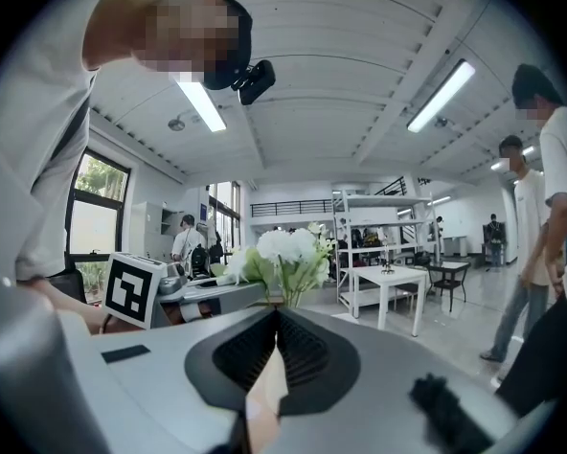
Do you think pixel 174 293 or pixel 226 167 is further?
pixel 226 167

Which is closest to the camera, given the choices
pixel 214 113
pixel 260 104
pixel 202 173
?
pixel 214 113

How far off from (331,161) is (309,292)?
2704 millimetres

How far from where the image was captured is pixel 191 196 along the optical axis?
126.34 inches

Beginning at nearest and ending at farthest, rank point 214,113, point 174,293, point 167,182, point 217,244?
point 174,293 → point 214,113 → point 167,182 → point 217,244

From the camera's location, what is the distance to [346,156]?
2750 mm

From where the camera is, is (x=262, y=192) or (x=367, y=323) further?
(x=262, y=192)

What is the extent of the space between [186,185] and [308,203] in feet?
12.90

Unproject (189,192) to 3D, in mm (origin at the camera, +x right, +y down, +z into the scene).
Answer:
(-2312, -859, 3131)

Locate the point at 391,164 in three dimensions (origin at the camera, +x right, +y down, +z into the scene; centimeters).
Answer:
(246.5, -145.1, 276.2)

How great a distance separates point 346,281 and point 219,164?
11.508ft

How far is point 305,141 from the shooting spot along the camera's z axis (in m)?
2.31

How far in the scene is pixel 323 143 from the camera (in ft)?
7.74

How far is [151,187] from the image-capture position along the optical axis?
202.8 cm

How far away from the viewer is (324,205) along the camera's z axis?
527.0cm

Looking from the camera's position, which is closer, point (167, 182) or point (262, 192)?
point (167, 182)

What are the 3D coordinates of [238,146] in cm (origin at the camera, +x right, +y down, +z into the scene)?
(-78.4, -142.5, 228.9)

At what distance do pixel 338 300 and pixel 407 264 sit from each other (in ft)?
4.80

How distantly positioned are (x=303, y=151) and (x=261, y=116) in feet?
3.68

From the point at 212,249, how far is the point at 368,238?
11.085 feet

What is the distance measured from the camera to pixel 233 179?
9.310 feet

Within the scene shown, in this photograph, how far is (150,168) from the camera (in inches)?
77.95

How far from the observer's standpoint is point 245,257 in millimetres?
185
